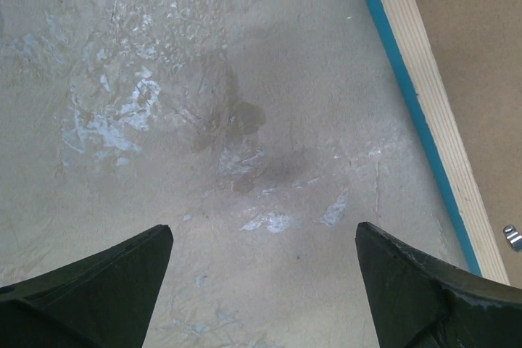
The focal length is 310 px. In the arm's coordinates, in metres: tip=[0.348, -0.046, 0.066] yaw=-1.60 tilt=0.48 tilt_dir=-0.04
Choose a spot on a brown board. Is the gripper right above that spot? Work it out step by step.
Brown board: at (507, 43)
Going straight down, the gripper lands at: (266, 187)
Error right in the image ≈ 0.127 m
Error up in the image ≈ 0.086 m
Image right, in the arm's axes = (cos(yaw), sin(yaw)) = (cos(-1.60), sin(-1.60)) = (-0.029, -1.000)
Image up, in the arm's axes = (-sin(yaw), cos(yaw)) = (1.000, -0.029)
Move = error right × image right + error up × image up = 0.127 × (-0.029, -1.000) + 0.086 × (1.000, -0.029) = (0.082, -0.129) m
Target = tip + move = (0.348, -0.046) + (0.082, -0.129) = (0.430, -0.175) m
Length of the move = √(0.082² + (-0.129)²) = 0.153 m
Lined up (within 0.02 m)? 0.153 ≥ 0.02, so no
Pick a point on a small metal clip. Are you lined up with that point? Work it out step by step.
Small metal clip: at (513, 235)
Going straight down, the gripper lands at: (266, 187)
Error right in the image ≈ 0.165 m
Error up in the image ≈ -0.031 m
Image right, in the arm's axes = (cos(yaw), sin(yaw)) = (cos(-1.60), sin(-1.60)) = (-0.029, -1.000)
Image up, in the arm's axes = (-sin(yaw), cos(yaw)) = (1.000, -0.029)
Move = error right × image right + error up × image up = 0.165 × (-0.029, -1.000) + (-0.031) × (1.000, -0.029) = (-0.036, -0.164) m
Target = tip + move = (0.348, -0.046) + (-0.036, -0.164) = (0.312, -0.210) m
Length of the move = √((-0.036)² + (-0.164)²) = 0.168 m
Lined up (within 0.02 m)? 0.168 ≥ 0.02, so no
